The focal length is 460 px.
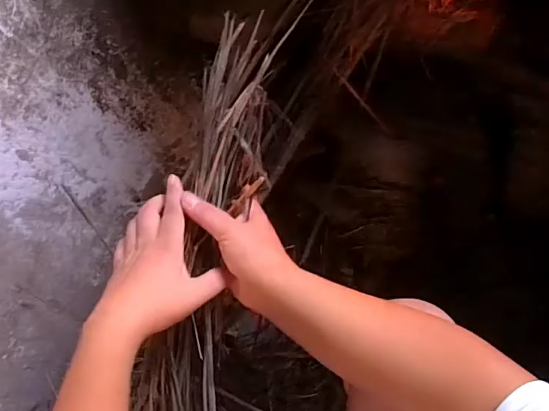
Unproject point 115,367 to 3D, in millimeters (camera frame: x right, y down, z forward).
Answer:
(-120, 121, 318)

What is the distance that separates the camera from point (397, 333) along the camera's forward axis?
0.316 m

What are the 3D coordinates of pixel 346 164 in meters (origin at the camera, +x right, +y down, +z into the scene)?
(0.144, -0.084, 0.922)

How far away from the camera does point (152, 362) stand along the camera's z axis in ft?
1.366

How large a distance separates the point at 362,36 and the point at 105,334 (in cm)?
47.3

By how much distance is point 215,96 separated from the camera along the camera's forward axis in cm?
41.8

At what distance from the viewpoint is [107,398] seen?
315 mm

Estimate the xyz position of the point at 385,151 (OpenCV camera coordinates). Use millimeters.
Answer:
(220, -110, 897)

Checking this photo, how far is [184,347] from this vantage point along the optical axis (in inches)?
16.19

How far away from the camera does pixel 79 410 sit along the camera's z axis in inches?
12.00

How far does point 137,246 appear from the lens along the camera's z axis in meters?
0.383

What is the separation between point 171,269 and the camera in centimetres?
36.8

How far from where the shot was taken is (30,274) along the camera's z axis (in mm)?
680
